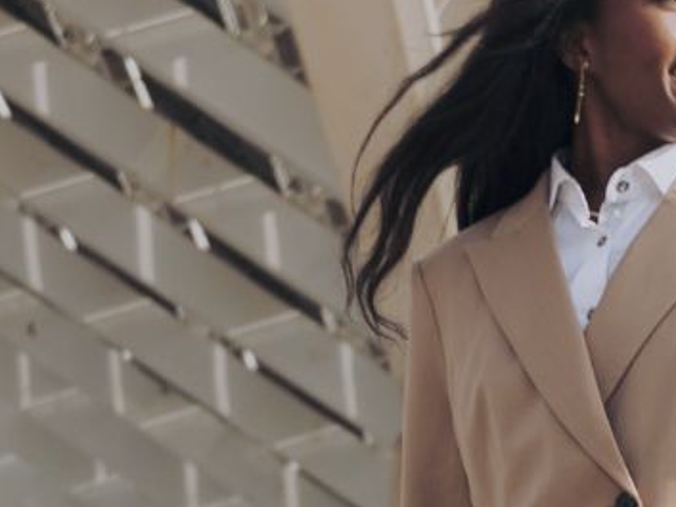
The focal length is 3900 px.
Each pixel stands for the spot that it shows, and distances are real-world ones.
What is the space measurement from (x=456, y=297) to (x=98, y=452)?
2510 cm

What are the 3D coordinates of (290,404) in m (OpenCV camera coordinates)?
(-0.31, 1.01, 26.17)

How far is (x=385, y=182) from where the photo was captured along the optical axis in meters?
3.98

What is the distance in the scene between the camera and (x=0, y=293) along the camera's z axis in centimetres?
2586

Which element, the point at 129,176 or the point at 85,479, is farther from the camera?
the point at 85,479

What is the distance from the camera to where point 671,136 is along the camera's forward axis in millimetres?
3750

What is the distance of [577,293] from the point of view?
378 cm

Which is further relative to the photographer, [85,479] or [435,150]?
[85,479]

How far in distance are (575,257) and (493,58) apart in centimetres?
21

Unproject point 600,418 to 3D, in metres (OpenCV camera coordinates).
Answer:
(0.24, 0.15, 3.61)

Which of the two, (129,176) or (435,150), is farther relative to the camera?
(129,176)

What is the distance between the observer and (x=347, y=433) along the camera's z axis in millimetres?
26519

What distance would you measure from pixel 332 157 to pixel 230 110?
0.96 meters

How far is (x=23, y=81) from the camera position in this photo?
64.1 ft

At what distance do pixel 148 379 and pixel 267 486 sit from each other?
1.39 m

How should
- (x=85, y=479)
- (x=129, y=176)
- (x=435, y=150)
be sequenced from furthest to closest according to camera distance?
(x=85, y=479), (x=129, y=176), (x=435, y=150)

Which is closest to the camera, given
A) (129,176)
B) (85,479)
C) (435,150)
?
(435,150)

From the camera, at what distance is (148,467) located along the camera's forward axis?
96.5ft

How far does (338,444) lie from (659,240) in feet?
74.8

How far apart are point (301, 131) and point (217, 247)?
5613mm

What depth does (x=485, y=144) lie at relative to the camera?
12.8ft

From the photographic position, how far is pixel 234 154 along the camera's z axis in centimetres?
2014

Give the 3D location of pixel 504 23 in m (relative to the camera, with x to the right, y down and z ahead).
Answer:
(0.16, -0.22, 3.81)
